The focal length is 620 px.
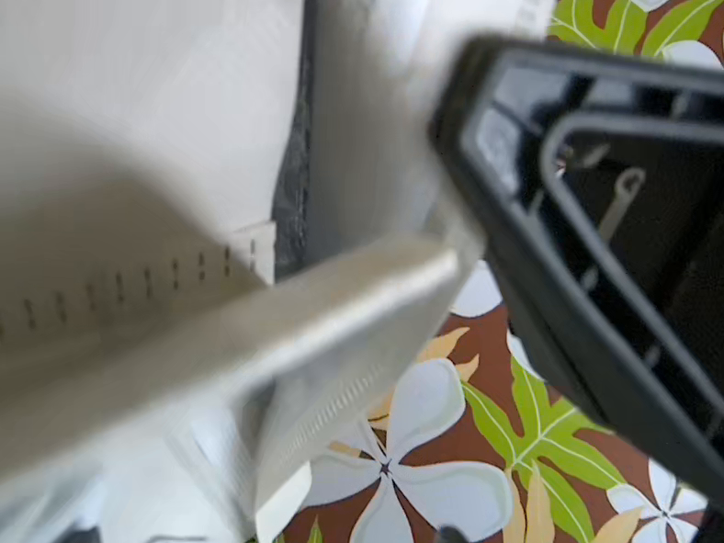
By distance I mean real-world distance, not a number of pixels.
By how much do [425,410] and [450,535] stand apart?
0.67m

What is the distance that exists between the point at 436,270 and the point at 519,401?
687 mm

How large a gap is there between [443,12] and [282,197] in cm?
3.4

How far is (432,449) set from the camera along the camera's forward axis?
0.75m

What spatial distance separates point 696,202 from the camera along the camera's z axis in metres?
0.12

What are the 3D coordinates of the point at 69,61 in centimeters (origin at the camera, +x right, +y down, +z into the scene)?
(-3.2, -2.1, 6.2)

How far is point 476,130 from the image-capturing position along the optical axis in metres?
0.08

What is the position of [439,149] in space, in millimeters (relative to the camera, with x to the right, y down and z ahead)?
(10, -15, 81)

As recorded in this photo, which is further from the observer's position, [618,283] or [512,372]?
[512,372]

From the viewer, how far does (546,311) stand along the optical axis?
0.10 meters

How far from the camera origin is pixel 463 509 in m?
0.74

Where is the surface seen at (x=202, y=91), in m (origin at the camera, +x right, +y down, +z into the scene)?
(-0.020, -0.021, 0.074)

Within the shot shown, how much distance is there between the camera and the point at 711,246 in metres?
0.11

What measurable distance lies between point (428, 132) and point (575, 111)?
1.9 centimetres

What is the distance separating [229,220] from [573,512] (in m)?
0.72

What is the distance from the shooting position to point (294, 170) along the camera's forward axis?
9.1 centimetres

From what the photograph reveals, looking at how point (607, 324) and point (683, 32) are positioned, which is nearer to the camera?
point (607, 324)

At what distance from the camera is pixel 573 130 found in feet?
0.28

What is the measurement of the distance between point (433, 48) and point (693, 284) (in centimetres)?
6.6

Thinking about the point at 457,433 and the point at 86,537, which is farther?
the point at 457,433

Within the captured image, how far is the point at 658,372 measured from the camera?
0.10 metres
